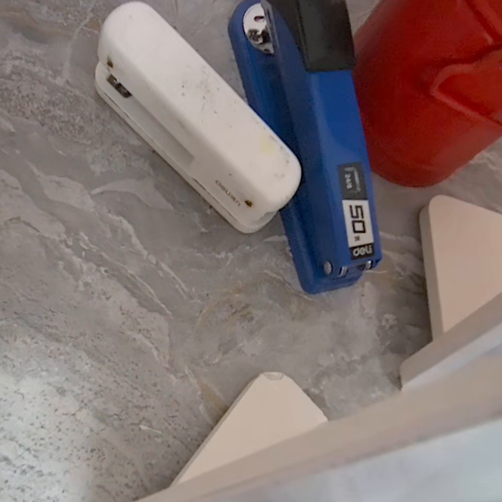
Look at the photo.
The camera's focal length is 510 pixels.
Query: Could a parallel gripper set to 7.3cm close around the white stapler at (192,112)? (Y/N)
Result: Y
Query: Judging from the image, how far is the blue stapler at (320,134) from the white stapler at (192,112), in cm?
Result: roughly 5.6cm
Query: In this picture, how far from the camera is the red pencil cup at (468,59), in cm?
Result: roughly 20.3cm
